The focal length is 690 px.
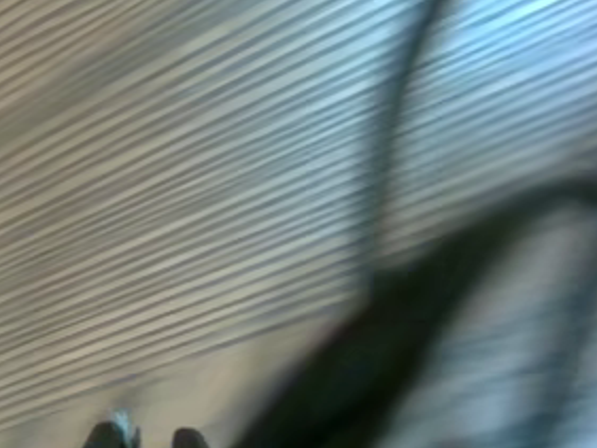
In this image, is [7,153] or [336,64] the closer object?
[336,64]

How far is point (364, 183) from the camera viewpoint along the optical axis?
0.179 meters

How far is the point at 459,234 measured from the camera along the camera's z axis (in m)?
0.176

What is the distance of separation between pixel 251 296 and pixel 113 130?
0.200ft

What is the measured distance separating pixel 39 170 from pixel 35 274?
0.032 m

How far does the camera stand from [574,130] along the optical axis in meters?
0.169

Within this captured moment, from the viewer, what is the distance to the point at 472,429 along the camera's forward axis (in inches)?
7.07

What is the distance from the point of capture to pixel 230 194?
186 mm

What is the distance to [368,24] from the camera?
17.5cm

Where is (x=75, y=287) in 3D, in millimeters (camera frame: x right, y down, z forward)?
(-66, 19, 198)

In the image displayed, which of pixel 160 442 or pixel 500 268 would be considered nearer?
pixel 500 268

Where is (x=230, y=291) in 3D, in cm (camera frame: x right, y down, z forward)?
(-1.9, 1.8, 18.8)

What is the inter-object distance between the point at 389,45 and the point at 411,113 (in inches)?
0.69

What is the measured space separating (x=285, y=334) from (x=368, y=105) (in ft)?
0.207

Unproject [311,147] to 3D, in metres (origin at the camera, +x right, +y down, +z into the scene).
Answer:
(0.003, -0.020, 0.180)

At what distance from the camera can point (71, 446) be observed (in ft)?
0.666

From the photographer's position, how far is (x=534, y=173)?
171 mm

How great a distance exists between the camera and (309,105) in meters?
0.179

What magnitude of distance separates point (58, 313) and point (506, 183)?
0.420 feet

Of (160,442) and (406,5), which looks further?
(160,442)

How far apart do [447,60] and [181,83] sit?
68mm
